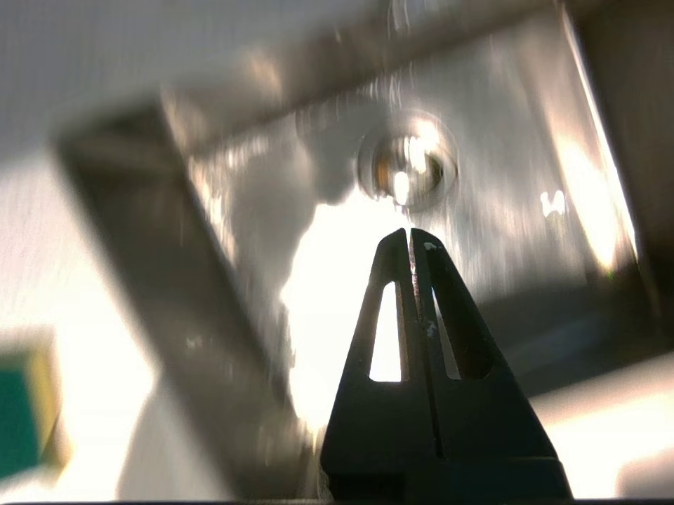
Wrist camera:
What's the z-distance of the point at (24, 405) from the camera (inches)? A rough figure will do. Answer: About 13 in.
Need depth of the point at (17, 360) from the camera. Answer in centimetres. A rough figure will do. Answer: About 33 cm.
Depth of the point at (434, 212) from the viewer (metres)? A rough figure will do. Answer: About 0.53 m.
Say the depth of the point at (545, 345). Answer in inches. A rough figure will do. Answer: About 20 in.
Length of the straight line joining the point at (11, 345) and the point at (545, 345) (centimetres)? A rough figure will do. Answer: About 49 cm.
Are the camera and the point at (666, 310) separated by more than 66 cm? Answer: No.
